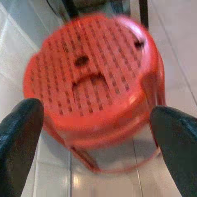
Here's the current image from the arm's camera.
> From this vantage point, how far off is the spot at (8, 120)?
A. 7.0 cm
B. 3.5 cm
C. 1.7 cm
A
> i need the depth for the red perforated stool at (92, 77)
A. 33.7 cm
B. 20.1 cm
C. 12.0 cm
A
> Tell me if the spot at (130, 132) is beyond 60 cm from the camera.
A. Yes
B. No
B
